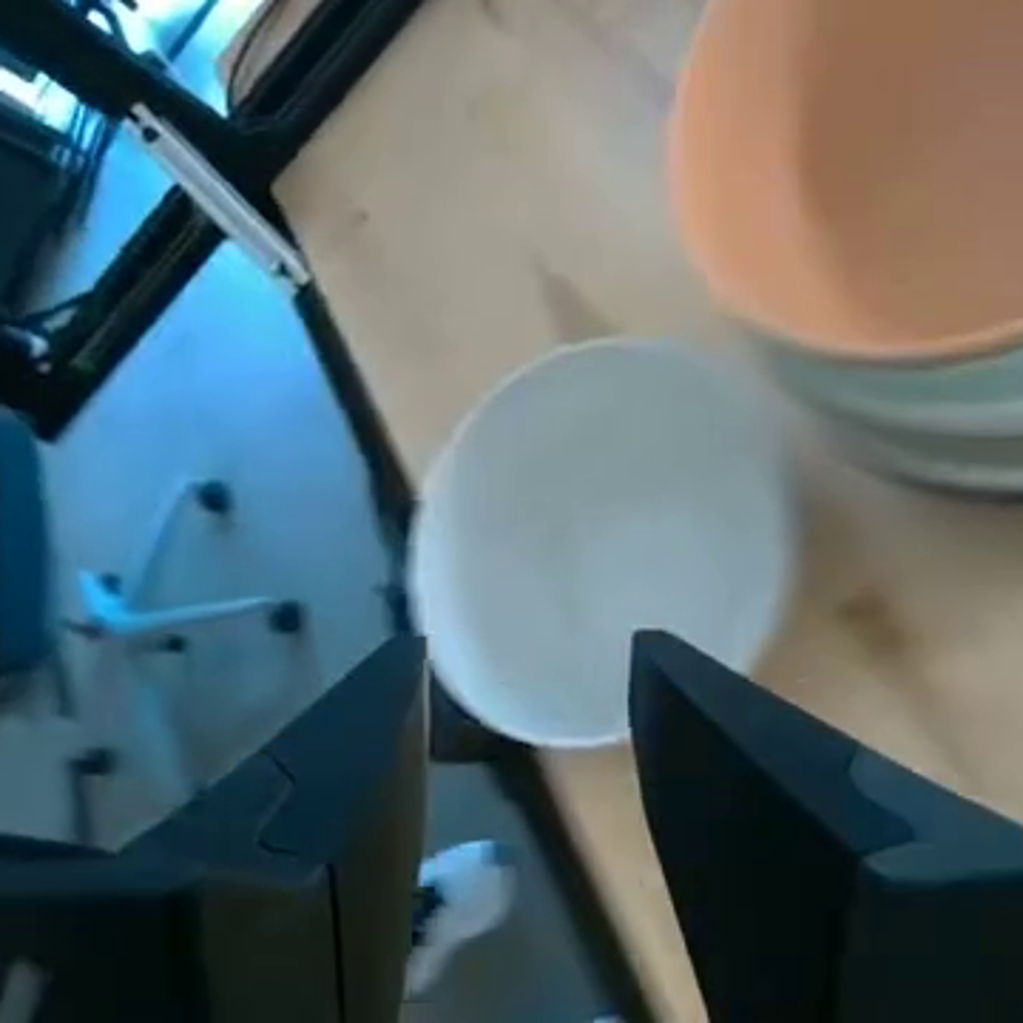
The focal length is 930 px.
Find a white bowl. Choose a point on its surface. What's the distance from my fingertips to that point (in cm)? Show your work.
Where the fingertips would meet: pixel (542, 669), depth: about 10.9 cm
White bowl: pixel (606, 581), depth: about 39.6 cm
Forward = object depth - fingertip depth = 39.6 - 10.9 = 28.7 cm
Right of the fingertips: about 5.5 cm
Down from the fingertips: about 1.1 cm
Distance = sqrt(forward^2 + right^2 + down^2) = sqrt(28.7^2 + 5.5^2 + 1.1^2) = 29.2 cm
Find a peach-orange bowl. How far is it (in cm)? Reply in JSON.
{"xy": [1004, 197], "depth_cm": 25.9}
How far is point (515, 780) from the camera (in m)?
0.400
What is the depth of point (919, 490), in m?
0.330
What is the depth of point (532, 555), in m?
0.398
